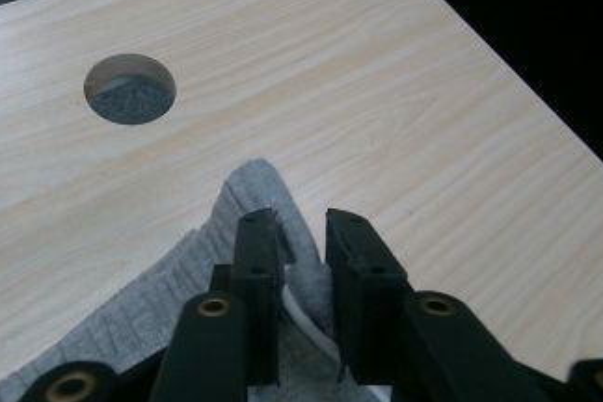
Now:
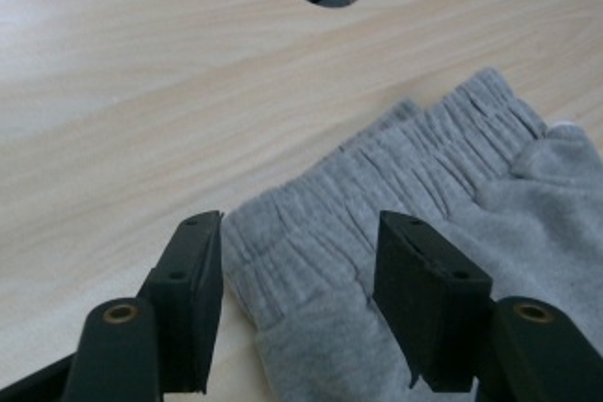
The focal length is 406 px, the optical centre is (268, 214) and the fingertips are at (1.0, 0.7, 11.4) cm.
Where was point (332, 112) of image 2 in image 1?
[119, 249]
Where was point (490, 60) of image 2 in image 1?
[314, 161]
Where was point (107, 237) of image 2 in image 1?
out of view
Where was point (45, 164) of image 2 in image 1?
out of view
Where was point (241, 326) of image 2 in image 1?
out of view
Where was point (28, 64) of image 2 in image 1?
out of view
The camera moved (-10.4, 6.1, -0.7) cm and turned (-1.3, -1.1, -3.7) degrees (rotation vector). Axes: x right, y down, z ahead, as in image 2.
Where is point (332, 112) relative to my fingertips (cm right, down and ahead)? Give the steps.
Match in image 1: (119, 249)
Lens distortion: small
With the camera's turn undone = (119, 249) rotated by (1.3, 1.1, 3.7) degrees = (126, 230)
Parallax in x = 126 - 332 = -206 px
Pixels from centre = 126 - 268 = -142 px
Depth = (focal length × move right - pixels from centre × move ahead) / parallax = (406 × (-10.4) - (-142) × (-0.7)) / (-206) = (-4222.4 - 99.4) / (-206) = -4321.8 / (-206) = 21.0 cm
Right of the camera = (x - centre x) × depth / focal length = (332 - 268) × 21.0 / 406 = 3.3 cm
Down from the camera = (y - centre y) × depth / focal length = (112 - 214) × 21.0 / 406 = -5.3 cm
Offset = (right, down, depth) - fingertips = (3.3, -5.3, 21.0) - (1.0, 0.7, 11.4) = (2.3, -6.0, 9.6) cm
Is that point where the fingertips would close? no
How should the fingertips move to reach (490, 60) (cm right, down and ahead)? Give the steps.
Match in image 1: (314, 161)
Lens distortion: small
With the camera's turn undone = (314, 161) rotated by (1.3, 1.1, 3.7) degrees = (326, 155)
Parallax in x = 326 - 490 = -164 px
Pixels from centre = 326 - 268 = 58 px
Depth = (focal length × move right - pixels from centre × move ahead) / parallax = (406 × (-10.4) - 58 × (-0.7)) / (-164) = (-4222.4 - (-40.6)) / (-164) = -4181.8 / (-164) = 25.5 cm
Right of the camera ≈ 14.1 cm
Down from the camera ≈ -9.8 cm
Offset = (right, down, depth) - fingertips = (14.1, -9.8, 25.5) - (1.0, 0.7, 11.4) = (13.1, -10.5, 14.1) cm
Is that point where the fingertips would close? no
